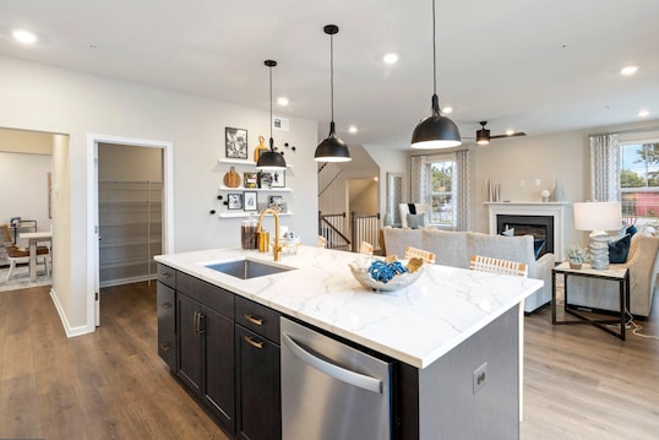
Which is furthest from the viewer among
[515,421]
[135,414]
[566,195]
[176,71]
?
[566,195]

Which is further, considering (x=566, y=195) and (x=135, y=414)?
(x=566, y=195)

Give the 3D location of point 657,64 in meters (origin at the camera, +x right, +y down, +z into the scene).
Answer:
(3.26, -1.55, 3.25)

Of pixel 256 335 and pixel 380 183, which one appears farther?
pixel 380 183

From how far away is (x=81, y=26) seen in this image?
2764 millimetres

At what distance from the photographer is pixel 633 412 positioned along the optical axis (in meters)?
2.11

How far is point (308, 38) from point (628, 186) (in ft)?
21.2

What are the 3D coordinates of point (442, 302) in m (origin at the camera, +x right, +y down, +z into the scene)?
(0.50, 0.36, 1.54)

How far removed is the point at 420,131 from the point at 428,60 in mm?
1656

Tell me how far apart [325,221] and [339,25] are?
21.1ft

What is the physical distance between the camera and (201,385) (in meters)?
2.31

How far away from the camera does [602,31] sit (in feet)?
8.60

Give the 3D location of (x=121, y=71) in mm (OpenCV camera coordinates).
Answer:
(-2093, -1512, 3691)

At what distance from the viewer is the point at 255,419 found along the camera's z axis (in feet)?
5.89

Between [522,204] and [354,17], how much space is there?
6065mm

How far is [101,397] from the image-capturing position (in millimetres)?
2595

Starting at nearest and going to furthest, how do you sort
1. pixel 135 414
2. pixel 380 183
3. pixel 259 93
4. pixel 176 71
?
pixel 135 414
pixel 176 71
pixel 259 93
pixel 380 183

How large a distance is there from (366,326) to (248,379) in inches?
34.3

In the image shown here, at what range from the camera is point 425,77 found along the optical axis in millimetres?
3763

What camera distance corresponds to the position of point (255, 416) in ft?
5.88

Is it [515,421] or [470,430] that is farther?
[515,421]

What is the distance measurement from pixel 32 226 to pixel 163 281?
6.85m

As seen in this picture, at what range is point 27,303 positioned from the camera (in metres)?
4.91
